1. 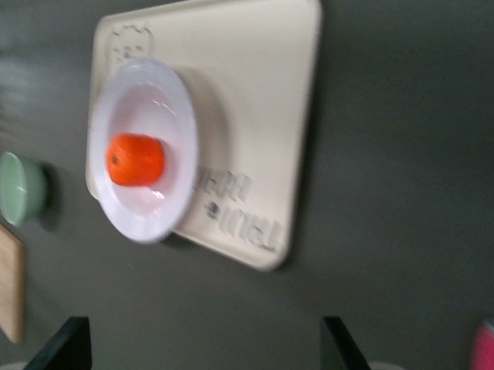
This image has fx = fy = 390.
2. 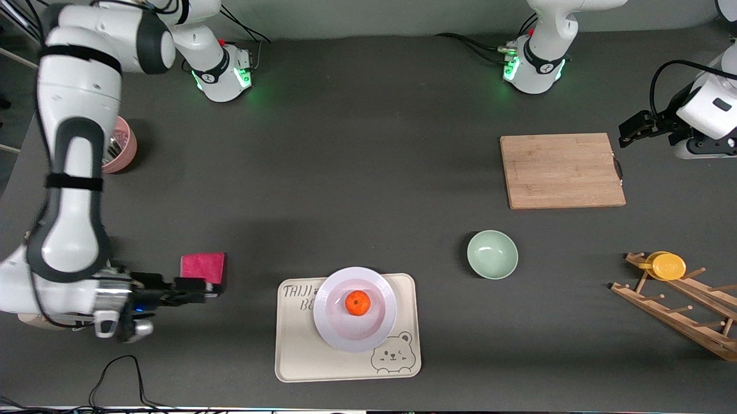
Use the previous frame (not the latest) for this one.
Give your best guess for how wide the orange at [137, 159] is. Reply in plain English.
I'd estimate 0.070 meters.

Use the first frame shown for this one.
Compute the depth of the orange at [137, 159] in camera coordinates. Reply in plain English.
That's 0.456 meters.

